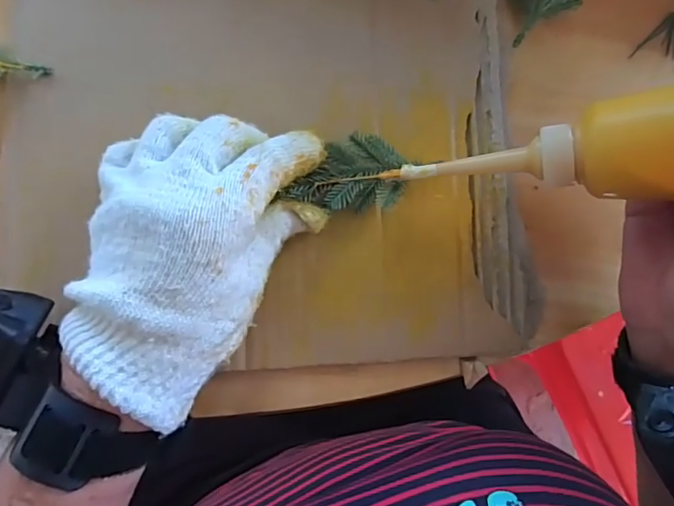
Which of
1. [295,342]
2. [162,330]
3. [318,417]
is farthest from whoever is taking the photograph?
[318,417]

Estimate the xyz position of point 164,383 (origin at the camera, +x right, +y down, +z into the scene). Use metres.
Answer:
(-0.069, 0.053, 0.217)

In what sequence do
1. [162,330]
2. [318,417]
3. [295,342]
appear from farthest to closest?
[318,417]
[295,342]
[162,330]

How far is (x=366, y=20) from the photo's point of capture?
0.282m

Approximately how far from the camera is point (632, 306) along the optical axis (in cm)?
23.9

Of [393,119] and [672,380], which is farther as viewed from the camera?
[393,119]

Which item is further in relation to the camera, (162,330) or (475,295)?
(475,295)

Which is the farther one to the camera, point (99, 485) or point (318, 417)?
point (318, 417)

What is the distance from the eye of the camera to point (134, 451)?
9.11 inches

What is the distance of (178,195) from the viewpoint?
0.702 ft

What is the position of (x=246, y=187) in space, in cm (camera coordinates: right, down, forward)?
(-3.8, -2.9, 22.1)

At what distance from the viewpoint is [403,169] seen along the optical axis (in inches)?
10.08

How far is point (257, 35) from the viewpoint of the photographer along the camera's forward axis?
0.284m

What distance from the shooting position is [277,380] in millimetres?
277

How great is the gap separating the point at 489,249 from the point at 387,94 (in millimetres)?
107

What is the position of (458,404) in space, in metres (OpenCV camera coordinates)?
(0.111, 0.136, 0.446)

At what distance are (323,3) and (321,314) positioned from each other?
0.180m

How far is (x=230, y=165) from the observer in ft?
0.753

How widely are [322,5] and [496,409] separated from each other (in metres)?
0.360

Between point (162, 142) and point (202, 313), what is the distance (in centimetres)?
8.3

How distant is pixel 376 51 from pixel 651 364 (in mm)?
225

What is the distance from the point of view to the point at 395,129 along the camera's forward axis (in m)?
0.277

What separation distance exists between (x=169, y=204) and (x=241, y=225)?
2.9cm
